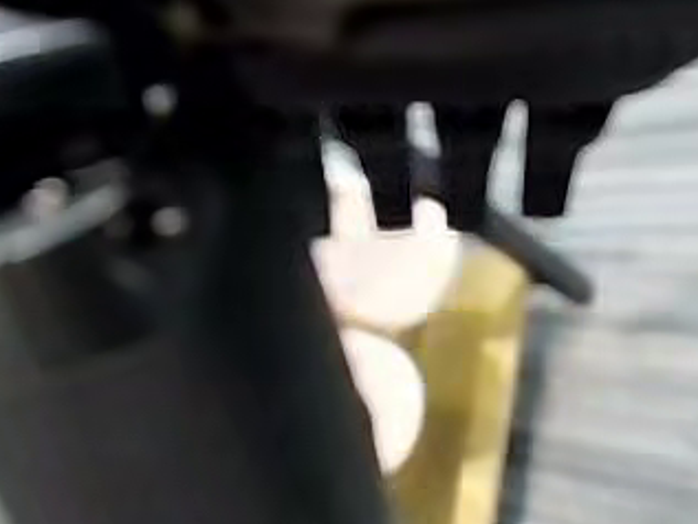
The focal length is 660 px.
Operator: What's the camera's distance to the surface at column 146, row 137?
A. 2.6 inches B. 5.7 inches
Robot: A
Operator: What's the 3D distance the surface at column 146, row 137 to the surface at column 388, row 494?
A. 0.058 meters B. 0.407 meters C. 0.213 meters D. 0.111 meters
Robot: A
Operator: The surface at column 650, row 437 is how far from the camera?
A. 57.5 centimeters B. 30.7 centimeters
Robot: A
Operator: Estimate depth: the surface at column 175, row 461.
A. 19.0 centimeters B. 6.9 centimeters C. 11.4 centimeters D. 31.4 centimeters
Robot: B
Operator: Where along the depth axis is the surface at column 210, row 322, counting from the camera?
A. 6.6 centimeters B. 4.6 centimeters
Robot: A
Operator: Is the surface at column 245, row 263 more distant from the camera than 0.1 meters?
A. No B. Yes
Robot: A
